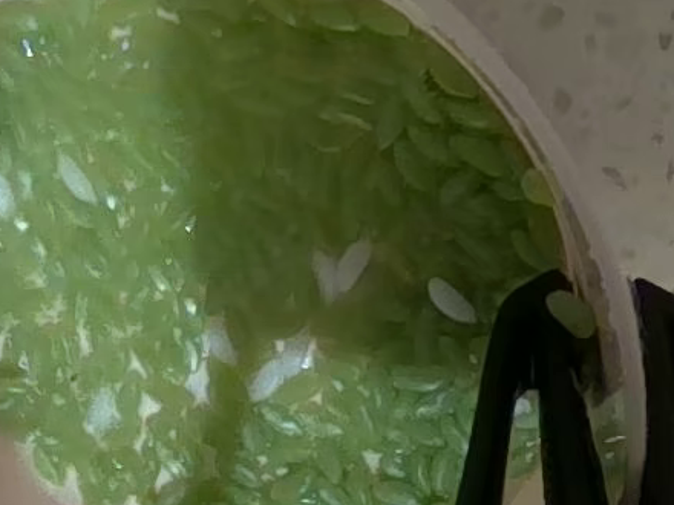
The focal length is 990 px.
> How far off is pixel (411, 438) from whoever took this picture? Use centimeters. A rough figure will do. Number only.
15
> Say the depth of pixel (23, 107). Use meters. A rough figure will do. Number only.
0.16
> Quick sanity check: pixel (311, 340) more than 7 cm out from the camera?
yes
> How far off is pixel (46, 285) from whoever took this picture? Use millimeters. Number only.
162
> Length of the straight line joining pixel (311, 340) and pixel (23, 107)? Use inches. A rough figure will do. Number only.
2
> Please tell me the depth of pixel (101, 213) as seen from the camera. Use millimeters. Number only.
156
